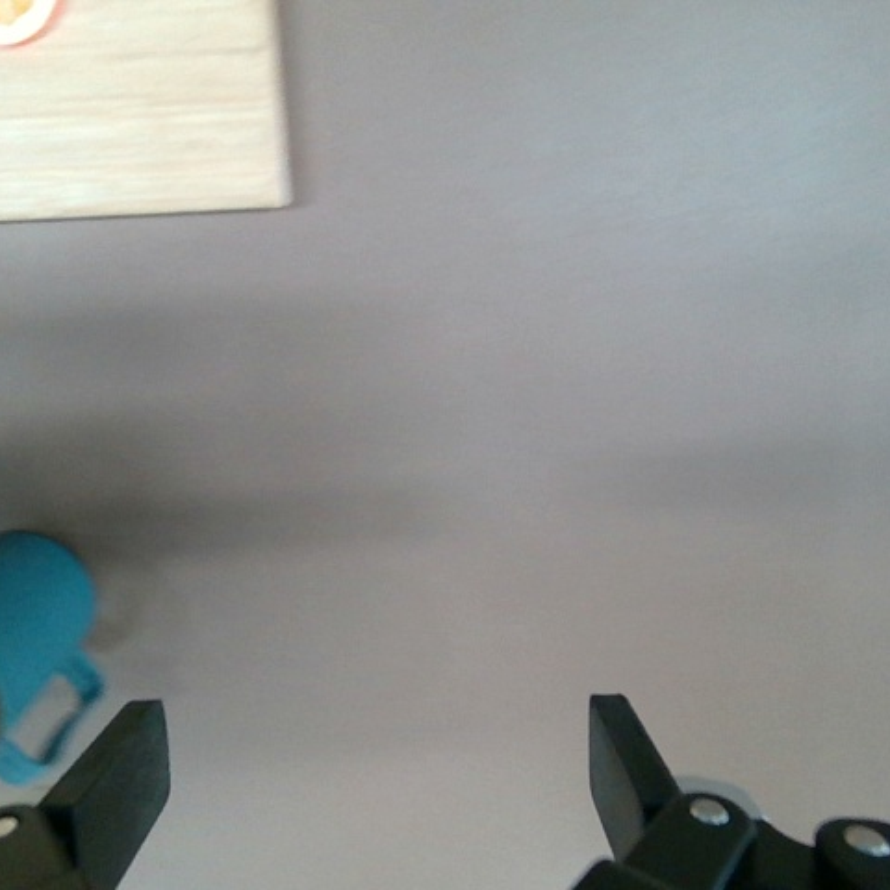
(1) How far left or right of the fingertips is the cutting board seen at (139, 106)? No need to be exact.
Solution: 0.11 meters to the left.
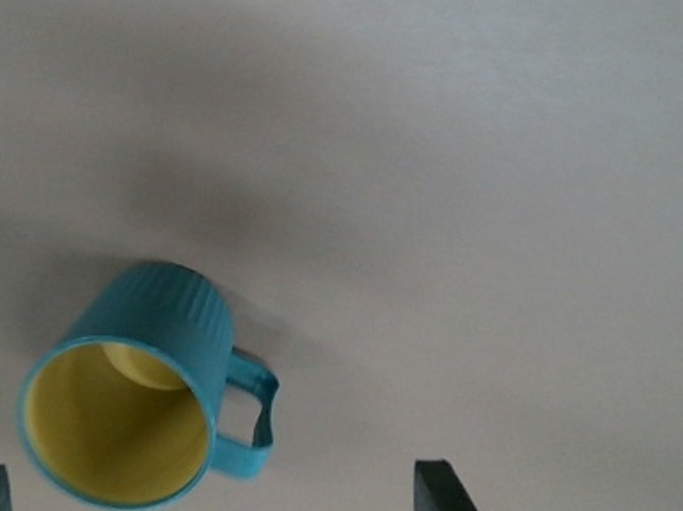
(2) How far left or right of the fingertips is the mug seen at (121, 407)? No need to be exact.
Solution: 0.06 meters to the left.
